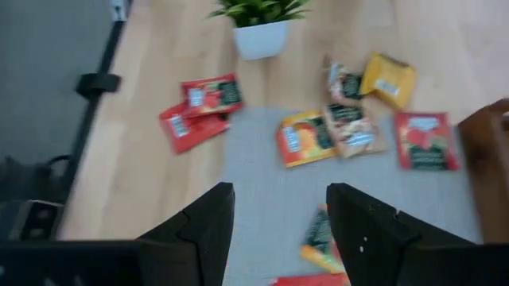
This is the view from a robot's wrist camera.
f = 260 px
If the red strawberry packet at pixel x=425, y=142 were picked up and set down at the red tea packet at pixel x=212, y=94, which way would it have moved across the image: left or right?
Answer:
left
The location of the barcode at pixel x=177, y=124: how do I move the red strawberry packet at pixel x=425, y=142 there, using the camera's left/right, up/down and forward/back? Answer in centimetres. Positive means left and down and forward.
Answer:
[30.1, -2.3, 2.0]
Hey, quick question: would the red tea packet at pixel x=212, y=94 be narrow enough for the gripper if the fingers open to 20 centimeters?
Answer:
Yep
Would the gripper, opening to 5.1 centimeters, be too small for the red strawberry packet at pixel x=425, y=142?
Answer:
Yep
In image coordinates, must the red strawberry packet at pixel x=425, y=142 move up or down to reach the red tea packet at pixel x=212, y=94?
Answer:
up
